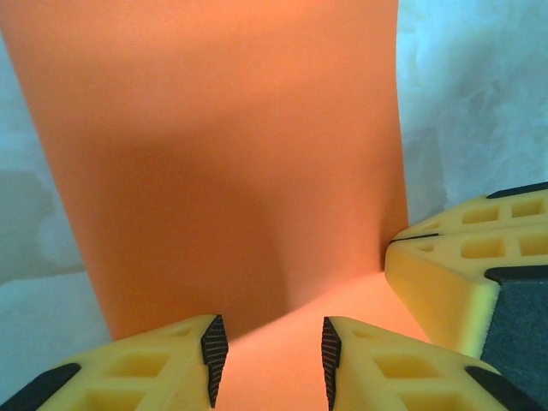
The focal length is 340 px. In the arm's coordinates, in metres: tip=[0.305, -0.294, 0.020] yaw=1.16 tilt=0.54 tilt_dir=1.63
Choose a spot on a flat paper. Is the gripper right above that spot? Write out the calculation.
Flat paper: pixel (223, 155)
Where the gripper would land: (261, 320)
Offset right in the picture ≈ -0.011 m
Offset up in the picture ≈ 0.049 m
Picture right, in the arm's axes = (cos(yaw), sin(yaw)) = (cos(1.16), sin(1.16)) = (0.399, 0.917)
Picture up, in the arm's axes = (-sin(yaw), cos(yaw)) = (-0.917, 0.399)
Move = offset right * picture right + offset up * picture up = -0.011 * (0.399, 0.917) + 0.049 * (-0.917, 0.399) = (-0.049, 0.009) m
Goal = tip + move = (0.305, -0.294) + (-0.049, 0.009) = (0.256, -0.285) m
Length of the move = sqrt((-0.049)^2 + 0.009^2) = 0.050 m
Lined up (within 0.02 m)? 0.050 >= 0.02, so no
